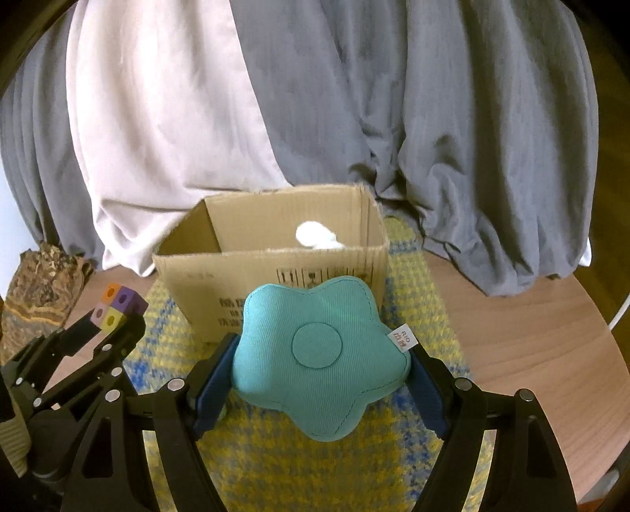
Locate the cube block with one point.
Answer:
[118,305]

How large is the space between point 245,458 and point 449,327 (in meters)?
0.292

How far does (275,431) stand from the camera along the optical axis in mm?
205

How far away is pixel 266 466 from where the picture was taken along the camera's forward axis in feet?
0.573

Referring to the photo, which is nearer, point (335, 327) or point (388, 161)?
point (335, 327)

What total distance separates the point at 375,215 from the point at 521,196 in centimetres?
25.6

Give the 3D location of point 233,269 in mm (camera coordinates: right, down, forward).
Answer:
(-76, 0, 201)

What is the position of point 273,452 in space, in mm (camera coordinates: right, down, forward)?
(-47, 180, 187)

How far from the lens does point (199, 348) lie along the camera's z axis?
287mm

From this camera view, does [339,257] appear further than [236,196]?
No

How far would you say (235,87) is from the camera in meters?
0.335

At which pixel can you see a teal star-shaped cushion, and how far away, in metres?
[319, 358], 0.092 metres

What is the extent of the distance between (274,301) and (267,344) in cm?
2.0

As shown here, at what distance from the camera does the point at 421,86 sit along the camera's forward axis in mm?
244

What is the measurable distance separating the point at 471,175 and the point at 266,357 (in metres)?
0.481

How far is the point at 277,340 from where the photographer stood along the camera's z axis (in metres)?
0.096

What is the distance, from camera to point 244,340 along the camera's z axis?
9.8cm

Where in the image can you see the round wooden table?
[532,347]

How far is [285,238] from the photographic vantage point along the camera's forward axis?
34.5cm

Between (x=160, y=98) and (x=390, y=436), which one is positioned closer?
(x=390, y=436)
